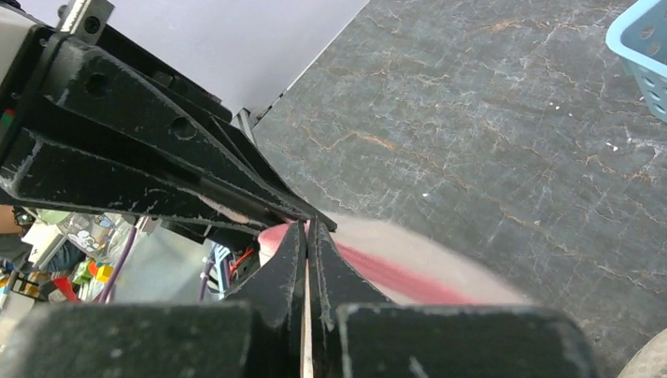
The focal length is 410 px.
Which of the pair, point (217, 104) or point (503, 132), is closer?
point (217, 104)

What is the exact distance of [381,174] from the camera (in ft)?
1.457

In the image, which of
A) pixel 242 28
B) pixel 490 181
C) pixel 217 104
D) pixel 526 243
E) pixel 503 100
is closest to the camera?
pixel 217 104

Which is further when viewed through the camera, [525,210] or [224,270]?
[224,270]

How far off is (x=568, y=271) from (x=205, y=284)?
0.447 meters

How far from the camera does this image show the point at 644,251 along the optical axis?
0.857ft

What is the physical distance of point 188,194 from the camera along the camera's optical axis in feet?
0.508

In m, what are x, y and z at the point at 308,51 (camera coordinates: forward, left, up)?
(0.742, 0.046, 0.253)

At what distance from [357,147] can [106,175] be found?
37.4 centimetres

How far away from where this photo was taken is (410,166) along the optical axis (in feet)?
1.382

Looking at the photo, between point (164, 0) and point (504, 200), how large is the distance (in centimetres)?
58.0

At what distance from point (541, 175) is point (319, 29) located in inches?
20.45

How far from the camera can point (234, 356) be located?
0.032 meters

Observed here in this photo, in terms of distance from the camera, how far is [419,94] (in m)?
0.463

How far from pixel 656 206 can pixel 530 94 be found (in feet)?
0.464

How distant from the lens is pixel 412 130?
0.443 metres

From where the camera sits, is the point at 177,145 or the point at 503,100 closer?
the point at 177,145

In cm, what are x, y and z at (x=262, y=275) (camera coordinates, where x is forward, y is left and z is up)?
(9.3, 1.6, -2.0)

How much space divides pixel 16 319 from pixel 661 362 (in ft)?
9.440

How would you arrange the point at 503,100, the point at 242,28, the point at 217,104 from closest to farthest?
the point at 217,104 < the point at 503,100 < the point at 242,28

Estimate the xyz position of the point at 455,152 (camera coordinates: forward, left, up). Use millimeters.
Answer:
(392, -116, 35)

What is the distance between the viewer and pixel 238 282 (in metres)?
0.510

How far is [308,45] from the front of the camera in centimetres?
73.4
